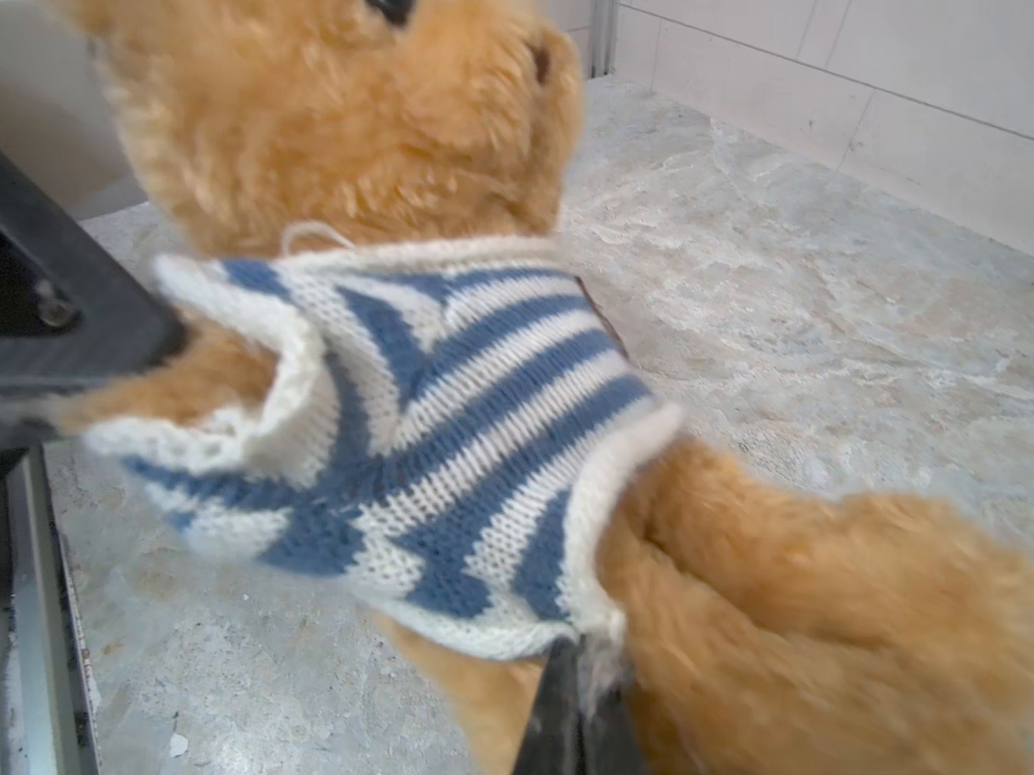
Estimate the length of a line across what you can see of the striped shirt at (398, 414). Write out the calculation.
Real size ≈ 7.0 cm
Edge pixels: (335, 579), (466, 240)
Size in the image = sqrt((466 - 335)^2 + (579 - 240)^2) = 363 px
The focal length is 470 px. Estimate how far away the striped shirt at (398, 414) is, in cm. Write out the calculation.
Depth = focal length * real size / size in the image = 470 * 7.0 / 363 = 9.1 cm
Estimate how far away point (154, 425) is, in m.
0.08
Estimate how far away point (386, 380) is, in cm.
8.7
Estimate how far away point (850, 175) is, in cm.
54.7
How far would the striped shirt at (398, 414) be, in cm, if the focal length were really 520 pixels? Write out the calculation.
Depth = focal length * real size / size in the image = 520 * 7.0 / 363 = 10.0 cm
